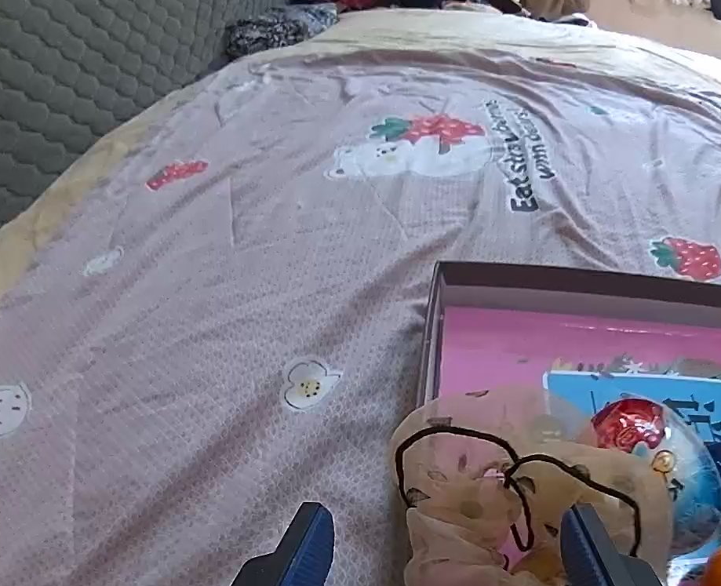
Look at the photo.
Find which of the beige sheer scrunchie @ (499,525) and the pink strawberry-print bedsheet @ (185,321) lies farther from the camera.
the pink strawberry-print bedsheet
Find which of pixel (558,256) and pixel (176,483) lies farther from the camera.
pixel (558,256)
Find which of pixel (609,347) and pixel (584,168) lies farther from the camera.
pixel (584,168)
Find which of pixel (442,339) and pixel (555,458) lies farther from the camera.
pixel (442,339)
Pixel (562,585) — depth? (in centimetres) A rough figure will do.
approx. 12 centimeters
